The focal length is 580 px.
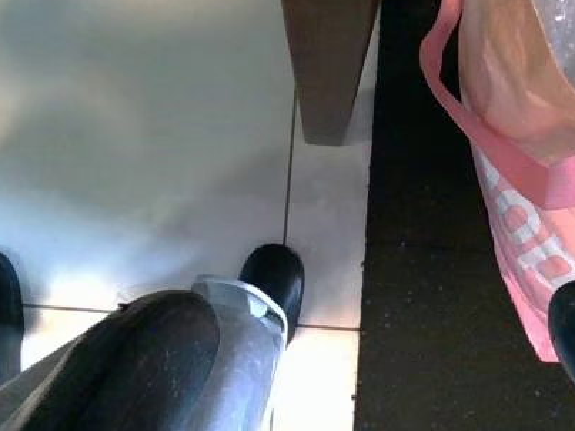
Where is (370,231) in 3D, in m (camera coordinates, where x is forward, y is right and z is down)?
(0.617, 0.090, 0.018)

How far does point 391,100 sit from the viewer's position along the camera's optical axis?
0.629 meters

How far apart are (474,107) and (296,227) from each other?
0.323 meters

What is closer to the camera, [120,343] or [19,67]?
[120,343]

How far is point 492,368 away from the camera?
0.585m

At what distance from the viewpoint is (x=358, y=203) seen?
2.045ft

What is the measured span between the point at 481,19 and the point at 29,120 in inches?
20.87

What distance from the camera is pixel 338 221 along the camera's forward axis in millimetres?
624

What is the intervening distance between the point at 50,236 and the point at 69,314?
0.087 meters

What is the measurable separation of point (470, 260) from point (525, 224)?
0.869 feet

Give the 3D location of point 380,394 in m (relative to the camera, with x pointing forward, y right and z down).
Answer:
(0.596, 0.099, 0.191)

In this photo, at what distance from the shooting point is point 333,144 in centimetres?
62.5

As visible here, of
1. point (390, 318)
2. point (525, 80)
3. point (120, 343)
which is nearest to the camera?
point (120, 343)

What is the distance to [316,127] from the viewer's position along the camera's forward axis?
496 mm

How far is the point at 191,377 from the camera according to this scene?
9.4 cm

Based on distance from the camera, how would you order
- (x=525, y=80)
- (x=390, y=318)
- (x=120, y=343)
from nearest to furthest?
(x=120, y=343)
(x=525, y=80)
(x=390, y=318)

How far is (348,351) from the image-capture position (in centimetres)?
60.7

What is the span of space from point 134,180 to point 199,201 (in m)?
0.074

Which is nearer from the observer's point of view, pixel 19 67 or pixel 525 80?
pixel 525 80

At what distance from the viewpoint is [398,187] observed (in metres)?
0.619

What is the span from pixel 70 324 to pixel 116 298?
57mm

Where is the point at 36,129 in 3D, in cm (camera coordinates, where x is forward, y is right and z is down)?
(65.9, -27.1, -9.2)

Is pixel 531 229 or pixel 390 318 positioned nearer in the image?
pixel 531 229
